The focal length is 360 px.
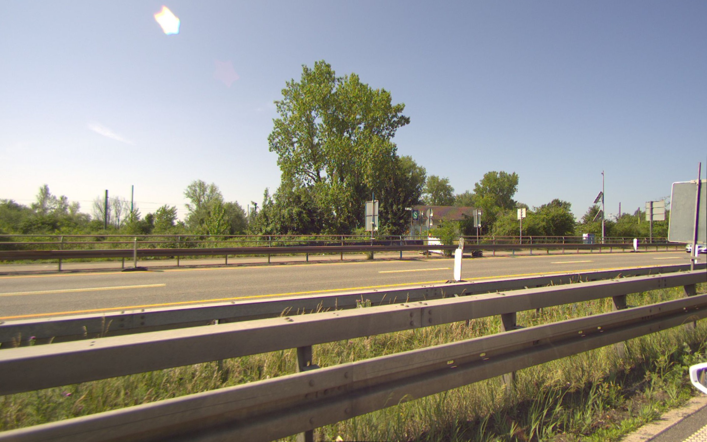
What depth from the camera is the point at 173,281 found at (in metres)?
11.3

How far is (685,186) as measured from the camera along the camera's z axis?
9959 millimetres

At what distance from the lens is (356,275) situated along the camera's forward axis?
43.8ft

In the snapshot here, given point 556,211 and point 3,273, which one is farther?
point 556,211

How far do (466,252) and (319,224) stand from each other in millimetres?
10895

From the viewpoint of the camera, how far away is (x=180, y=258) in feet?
56.2

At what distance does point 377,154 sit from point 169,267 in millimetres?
16491

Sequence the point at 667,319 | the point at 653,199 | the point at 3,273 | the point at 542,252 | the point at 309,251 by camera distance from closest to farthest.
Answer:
the point at 667,319 < the point at 3,273 < the point at 309,251 < the point at 542,252 < the point at 653,199

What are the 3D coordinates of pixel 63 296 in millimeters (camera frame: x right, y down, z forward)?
(-7125, 1702, 8829)

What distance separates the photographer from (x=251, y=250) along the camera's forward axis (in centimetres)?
1694

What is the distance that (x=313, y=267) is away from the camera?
14903 millimetres

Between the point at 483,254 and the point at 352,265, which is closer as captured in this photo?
the point at 352,265

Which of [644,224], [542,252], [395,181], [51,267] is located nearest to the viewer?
[51,267]

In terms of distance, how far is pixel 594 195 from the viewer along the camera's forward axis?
3960 cm

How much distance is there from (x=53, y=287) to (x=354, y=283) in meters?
8.34

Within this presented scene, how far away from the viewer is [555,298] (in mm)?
3544

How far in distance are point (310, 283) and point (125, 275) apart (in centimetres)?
645

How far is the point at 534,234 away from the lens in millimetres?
34144

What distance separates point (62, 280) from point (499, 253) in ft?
74.6

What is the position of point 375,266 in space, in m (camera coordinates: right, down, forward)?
(0.86, 1.82, 16.05)

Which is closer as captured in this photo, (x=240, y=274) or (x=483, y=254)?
(x=240, y=274)

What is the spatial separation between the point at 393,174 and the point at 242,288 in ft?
69.1

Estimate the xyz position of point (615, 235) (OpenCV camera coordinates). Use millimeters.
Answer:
(28905, 1283, 40346)
